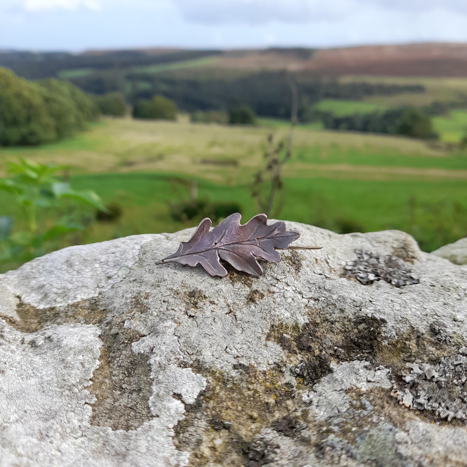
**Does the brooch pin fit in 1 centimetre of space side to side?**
no

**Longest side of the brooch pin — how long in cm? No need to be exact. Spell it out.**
seven centimetres

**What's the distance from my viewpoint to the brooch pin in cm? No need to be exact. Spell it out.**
twenty-five centimetres

